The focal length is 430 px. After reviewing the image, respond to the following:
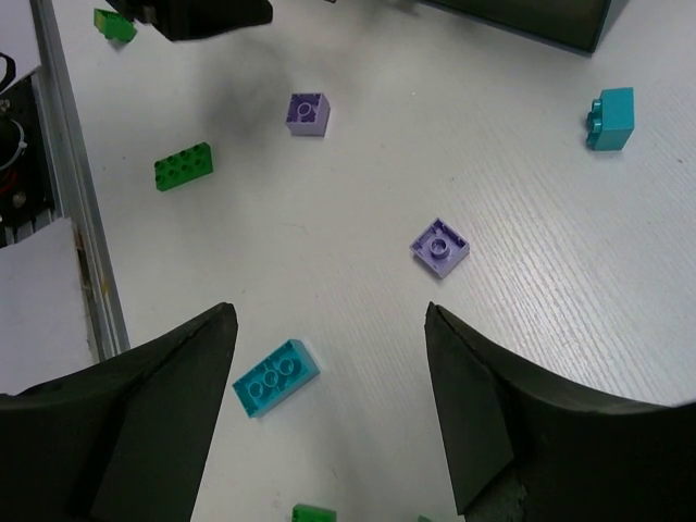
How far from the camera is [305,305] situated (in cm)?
36.6

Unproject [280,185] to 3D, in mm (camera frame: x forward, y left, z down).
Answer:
(401, 64, -77)

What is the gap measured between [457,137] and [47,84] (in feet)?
1.762

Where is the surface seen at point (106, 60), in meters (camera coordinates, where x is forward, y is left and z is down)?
(0.523, 0.301, -0.257)

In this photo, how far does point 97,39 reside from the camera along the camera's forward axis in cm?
53.7

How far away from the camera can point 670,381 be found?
0.900 feet

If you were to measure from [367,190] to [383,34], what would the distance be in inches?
6.25

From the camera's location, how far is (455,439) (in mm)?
113

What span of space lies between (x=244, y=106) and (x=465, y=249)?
27.5 cm

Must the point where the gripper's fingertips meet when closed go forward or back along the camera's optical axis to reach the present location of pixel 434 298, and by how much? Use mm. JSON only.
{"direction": "forward", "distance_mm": 184}

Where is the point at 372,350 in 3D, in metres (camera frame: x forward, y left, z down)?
(0.339, -0.019, 0.066)

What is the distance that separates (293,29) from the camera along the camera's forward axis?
438 millimetres

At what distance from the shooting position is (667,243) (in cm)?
29.2

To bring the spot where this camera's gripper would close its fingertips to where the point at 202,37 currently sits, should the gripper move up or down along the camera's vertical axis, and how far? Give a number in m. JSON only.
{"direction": "up", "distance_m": 0.169}

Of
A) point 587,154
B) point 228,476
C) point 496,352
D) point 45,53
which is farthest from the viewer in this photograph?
point 45,53

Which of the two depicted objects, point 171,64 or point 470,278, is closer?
point 470,278

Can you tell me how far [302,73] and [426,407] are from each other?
0.332 meters

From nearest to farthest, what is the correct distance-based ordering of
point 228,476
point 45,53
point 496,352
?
point 496,352 → point 228,476 → point 45,53

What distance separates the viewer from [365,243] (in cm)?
36.1

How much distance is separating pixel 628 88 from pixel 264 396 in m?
0.350

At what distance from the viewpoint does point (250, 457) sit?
35.1 centimetres

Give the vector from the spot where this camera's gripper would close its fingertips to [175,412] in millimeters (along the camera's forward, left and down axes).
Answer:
(-51, 34, 17)

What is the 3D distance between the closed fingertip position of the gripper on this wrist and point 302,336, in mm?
218

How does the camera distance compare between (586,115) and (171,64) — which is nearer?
(586,115)

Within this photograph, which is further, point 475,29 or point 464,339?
point 475,29

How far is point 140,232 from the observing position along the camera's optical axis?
44.2 centimetres

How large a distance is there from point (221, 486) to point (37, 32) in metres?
0.637
